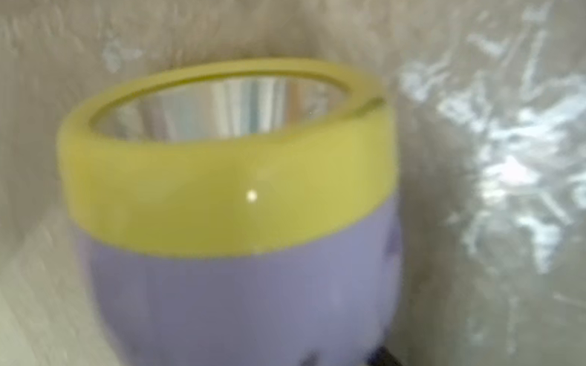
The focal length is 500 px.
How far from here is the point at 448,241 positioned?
0.339 feet

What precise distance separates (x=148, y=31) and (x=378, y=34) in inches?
1.62

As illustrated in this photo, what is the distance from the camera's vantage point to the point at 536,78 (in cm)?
9.3

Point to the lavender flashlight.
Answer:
(236, 274)

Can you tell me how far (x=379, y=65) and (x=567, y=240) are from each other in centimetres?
4.2

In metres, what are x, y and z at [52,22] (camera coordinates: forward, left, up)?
(0.089, 0.047, 0.029)

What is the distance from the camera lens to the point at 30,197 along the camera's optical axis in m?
0.10

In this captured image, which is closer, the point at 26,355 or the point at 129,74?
the point at 129,74

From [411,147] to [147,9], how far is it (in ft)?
0.17

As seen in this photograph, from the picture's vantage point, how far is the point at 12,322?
0.370 feet

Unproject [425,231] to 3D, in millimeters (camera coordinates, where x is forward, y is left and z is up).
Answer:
(103, -22, -7)

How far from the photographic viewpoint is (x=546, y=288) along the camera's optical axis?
0.11 meters

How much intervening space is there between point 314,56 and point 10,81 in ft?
0.20

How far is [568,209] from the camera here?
3.97 inches

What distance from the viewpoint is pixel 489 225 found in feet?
0.34

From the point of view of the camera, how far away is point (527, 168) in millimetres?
99

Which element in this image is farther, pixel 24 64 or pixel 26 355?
pixel 26 355
